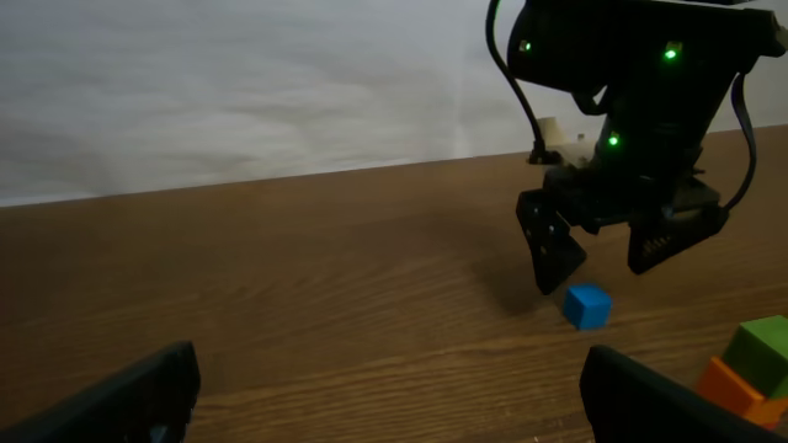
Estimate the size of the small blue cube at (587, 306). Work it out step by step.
True span ≈ 3.7 cm
Endpoints: (587, 284), (587, 329)
Span in pixels = 329 - 284 = 45 px
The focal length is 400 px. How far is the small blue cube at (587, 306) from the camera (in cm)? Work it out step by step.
Distance from the camera = focal length × true span / span in pixels = 400 × 3.7 / 45 = 32.9 cm
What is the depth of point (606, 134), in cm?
25.8
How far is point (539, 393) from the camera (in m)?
0.284
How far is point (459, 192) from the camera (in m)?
0.570
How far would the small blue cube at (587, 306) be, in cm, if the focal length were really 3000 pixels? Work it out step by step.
Distance from the camera = focal length × true span / span in pixels = 3000 × 3.7 / 45 = 246.7 cm
